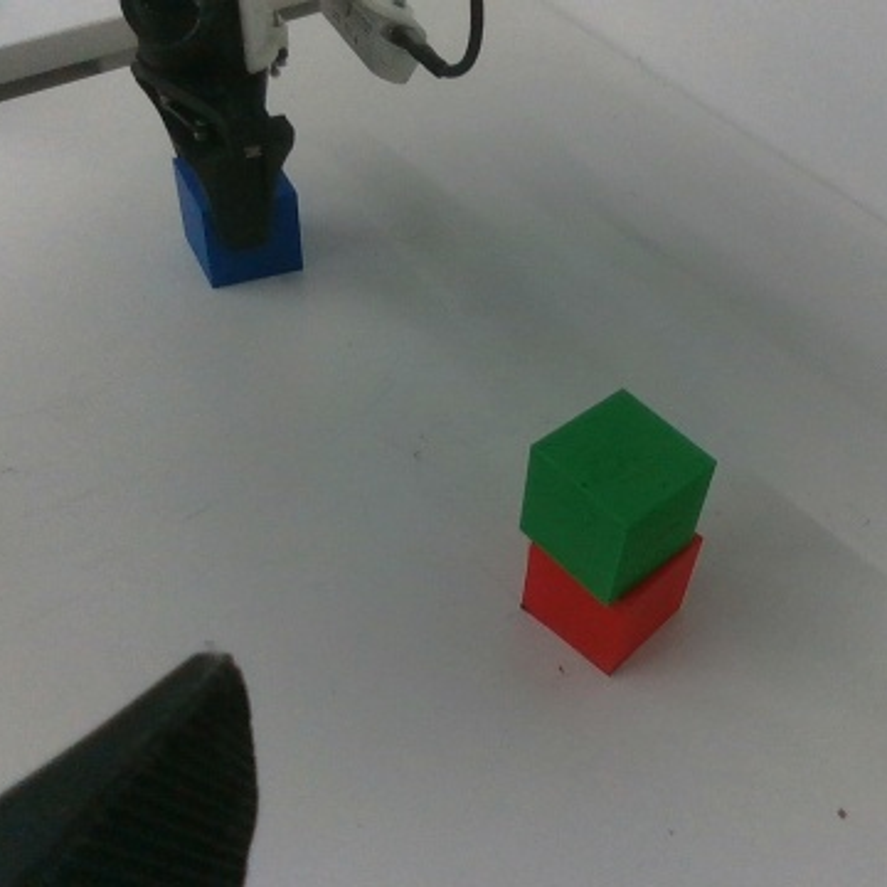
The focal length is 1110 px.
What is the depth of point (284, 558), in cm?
47.7
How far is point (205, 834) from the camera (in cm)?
10.4
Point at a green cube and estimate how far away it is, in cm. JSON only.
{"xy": [619, 471], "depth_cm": 39.6}
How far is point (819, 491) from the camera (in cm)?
54.5
